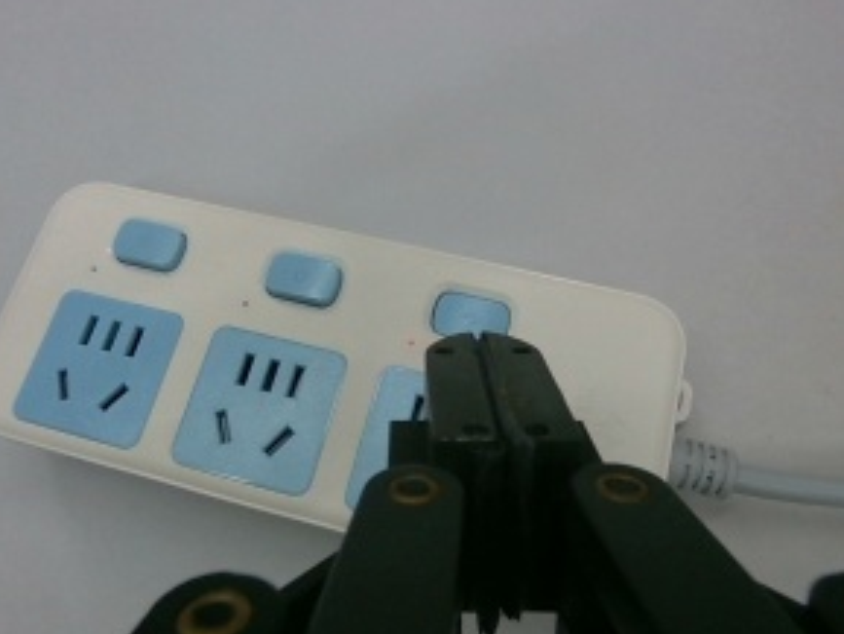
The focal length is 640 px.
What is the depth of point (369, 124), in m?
0.205
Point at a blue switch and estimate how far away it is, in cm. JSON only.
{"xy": [305, 281], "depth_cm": 15.4}
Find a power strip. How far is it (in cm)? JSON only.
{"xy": [214, 334], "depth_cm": 15.3}
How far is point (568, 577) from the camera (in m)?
0.076
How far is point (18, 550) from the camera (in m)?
0.169
